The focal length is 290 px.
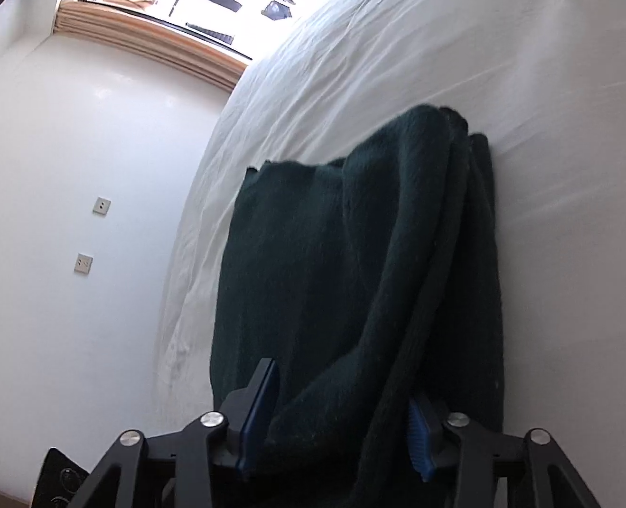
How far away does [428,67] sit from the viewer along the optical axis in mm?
201

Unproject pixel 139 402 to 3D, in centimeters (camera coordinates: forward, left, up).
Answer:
(115.2, 91.4, -72.8)

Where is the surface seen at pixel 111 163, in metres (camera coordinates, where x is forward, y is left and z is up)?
(1.395, 1.223, 0.583)

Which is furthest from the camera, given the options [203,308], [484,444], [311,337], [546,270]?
[203,308]

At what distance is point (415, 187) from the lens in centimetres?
10.6

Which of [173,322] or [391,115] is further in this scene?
[173,322]

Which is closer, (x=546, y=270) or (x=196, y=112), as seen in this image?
(x=546, y=270)

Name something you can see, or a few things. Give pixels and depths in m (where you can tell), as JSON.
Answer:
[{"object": "white bed", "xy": [545, 101], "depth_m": 0.113}, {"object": "dark green cloth", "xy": [356, 254]}]

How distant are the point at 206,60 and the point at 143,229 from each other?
4.754 feet

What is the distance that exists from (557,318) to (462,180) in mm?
72

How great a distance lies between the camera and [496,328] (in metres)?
0.09

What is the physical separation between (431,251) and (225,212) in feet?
1.34

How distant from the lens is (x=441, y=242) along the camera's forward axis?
0.322 feet

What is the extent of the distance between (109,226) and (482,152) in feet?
5.60

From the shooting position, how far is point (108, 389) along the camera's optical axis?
1070 mm

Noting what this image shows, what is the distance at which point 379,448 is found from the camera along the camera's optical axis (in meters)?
0.08

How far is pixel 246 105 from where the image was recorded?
0.72 metres

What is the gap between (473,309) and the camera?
97 millimetres
